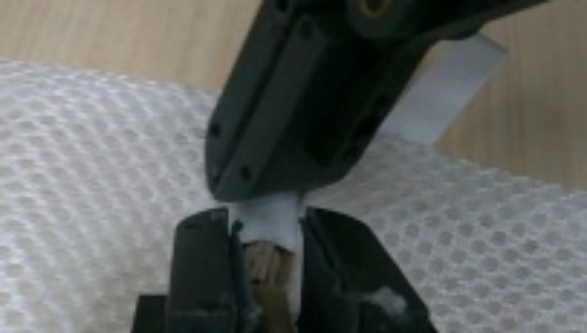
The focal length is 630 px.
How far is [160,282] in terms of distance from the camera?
113 millimetres

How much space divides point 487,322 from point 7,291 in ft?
0.291

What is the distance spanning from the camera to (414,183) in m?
0.132

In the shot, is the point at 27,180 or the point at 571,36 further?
the point at 571,36

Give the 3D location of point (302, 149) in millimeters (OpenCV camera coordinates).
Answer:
(1, -3, 108)

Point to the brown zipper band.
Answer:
[270,305]

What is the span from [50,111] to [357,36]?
0.067m

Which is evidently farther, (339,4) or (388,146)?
(388,146)

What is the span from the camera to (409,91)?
0.148 meters

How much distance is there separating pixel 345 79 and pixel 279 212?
2.6 cm

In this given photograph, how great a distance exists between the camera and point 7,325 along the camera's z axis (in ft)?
0.341

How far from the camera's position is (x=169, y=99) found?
0.132m

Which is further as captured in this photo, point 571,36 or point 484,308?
point 571,36

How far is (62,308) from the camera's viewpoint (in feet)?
0.353

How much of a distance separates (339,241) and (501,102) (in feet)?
0.287

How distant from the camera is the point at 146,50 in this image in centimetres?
14.5

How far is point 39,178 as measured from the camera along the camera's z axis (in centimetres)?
11.7

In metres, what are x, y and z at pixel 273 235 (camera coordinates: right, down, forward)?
(-0.004, 0.012, 0.108)
